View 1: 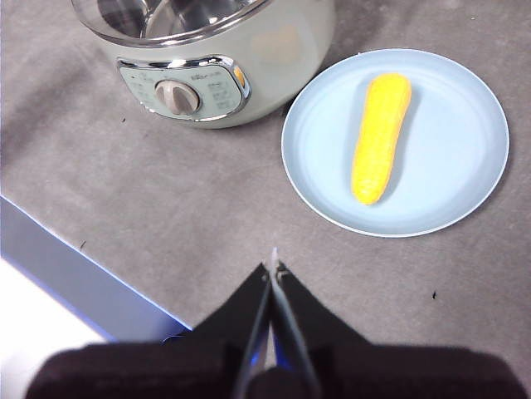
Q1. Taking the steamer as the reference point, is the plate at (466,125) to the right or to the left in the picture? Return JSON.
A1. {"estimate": "right"}

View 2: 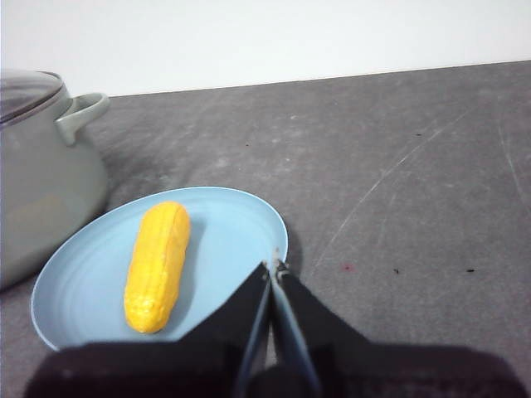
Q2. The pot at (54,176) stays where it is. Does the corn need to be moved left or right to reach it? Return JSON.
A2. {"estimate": "left"}

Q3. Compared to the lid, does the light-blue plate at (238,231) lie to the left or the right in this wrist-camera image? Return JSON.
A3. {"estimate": "right"}

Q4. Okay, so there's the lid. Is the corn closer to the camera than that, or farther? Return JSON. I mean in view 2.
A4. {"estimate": "closer"}

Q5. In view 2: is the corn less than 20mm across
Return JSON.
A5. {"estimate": false}

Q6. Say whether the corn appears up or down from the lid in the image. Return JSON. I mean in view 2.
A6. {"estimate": "down"}

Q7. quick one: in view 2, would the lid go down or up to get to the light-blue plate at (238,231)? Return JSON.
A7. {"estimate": "down"}

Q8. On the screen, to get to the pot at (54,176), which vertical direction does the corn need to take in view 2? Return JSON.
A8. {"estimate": "up"}

